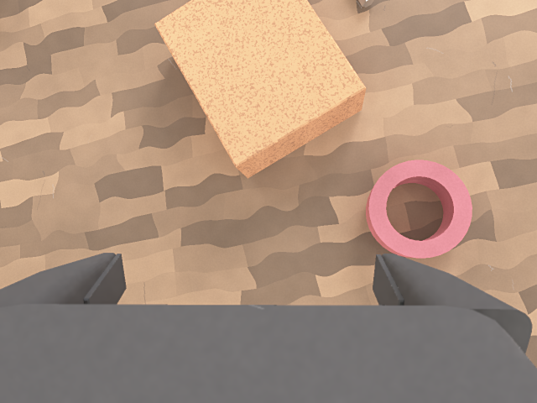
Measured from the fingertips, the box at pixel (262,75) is 10.4 cm away.
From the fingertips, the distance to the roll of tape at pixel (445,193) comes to 11.1 cm.
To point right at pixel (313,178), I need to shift 3.2 cm to the right and 1.2 cm up.
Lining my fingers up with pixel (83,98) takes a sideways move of 11.1 cm to the left.
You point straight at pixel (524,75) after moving 14.5 cm to the right and 6.6 cm up.
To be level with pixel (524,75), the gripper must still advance 9.2 cm.
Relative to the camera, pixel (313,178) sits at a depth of 22.8 cm.
